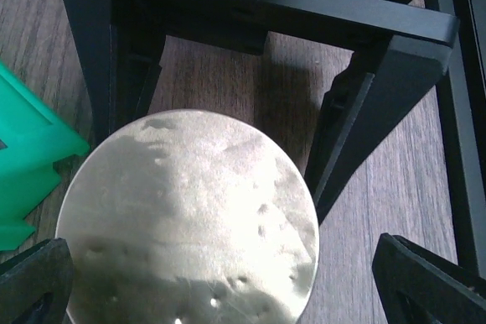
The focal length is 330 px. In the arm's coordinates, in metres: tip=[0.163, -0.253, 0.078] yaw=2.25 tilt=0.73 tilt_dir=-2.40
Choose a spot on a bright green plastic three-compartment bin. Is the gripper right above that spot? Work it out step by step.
Bright green plastic three-compartment bin: pixel (19, 172)
Spot straight below the gripper: (224, 257)
Offset right in the image ≈ -0.079 m
Offset up in the image ≈ 0.031 m
Image right, in the arm's axes = (cos(yaw), sin(yaw)) = (cos(2.25), sin(2.25)) = (-0.628, 0.778)
Image up, in the arm's axes = (-sin(yaw), cos(yaw)) = (-0.778, -0.628)
Move = offset right × image right + offset up × image up = -0.079 × (-0.628, 0.778) + 0.031 × (-0.778, -0.628) = (0.025, -0.081) m
New position = tip + move = (0.163, -0.253) + (0.025, -0.081) = (0.188, -0.334) m
Length of the move = √(0.025² + (-0.081)²) = 0.085 m
Lined up (within 0.02 m)? 0.085 ≥ 0.02, so no
